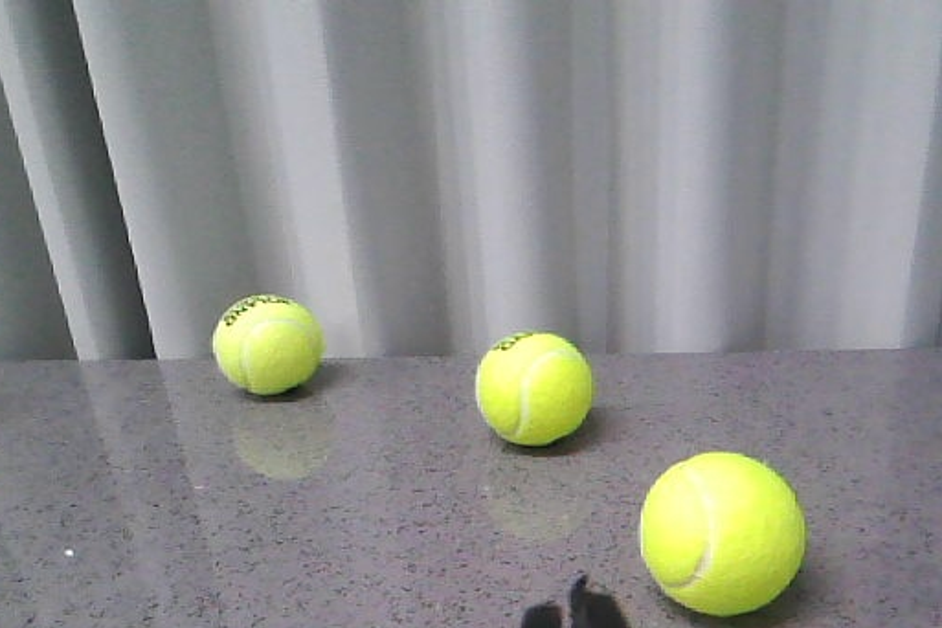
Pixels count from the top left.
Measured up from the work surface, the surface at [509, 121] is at 170 mm.
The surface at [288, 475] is 0 mm above the work surface.
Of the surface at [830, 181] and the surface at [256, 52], the surface at [256, 52] is higher.
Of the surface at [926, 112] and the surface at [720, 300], the surface at [926, 112] is higher.
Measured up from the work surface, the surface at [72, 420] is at 0 mm.
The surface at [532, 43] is 218 mm above the work surface.
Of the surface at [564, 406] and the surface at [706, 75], the surface at [706, 75] is higher.
